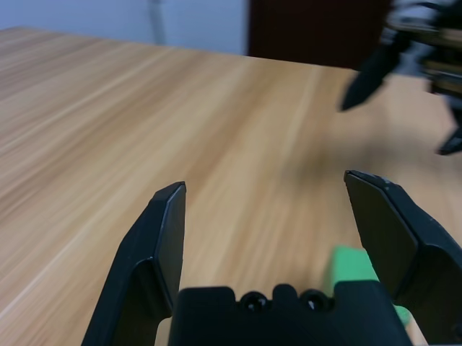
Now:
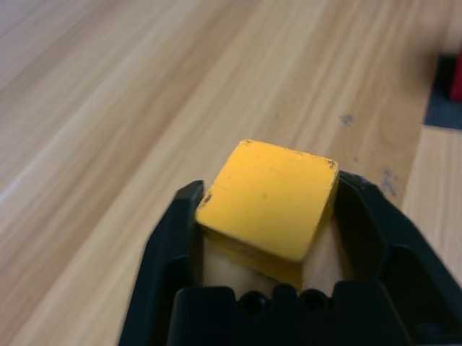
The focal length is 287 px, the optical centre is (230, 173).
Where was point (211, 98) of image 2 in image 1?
hidden
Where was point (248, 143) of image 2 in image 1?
out of view
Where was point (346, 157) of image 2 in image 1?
out of view
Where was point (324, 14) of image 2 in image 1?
[233, 235]
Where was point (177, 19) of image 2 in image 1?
[113, 210]
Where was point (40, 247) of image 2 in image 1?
out of view
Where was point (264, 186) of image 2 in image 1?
out of view
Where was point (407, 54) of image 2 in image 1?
hidden
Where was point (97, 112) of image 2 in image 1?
[19, 317]
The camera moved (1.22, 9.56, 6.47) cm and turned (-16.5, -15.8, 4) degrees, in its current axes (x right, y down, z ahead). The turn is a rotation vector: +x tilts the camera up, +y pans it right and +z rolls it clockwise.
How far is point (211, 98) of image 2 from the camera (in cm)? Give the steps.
Same point in image 1: hidden, so can't triangulate
Depth ≈ 19.5 cm
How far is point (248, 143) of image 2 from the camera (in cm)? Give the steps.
Same point in image 1: out of view, so can't triangulate
Depth ≈ 11.5 cm
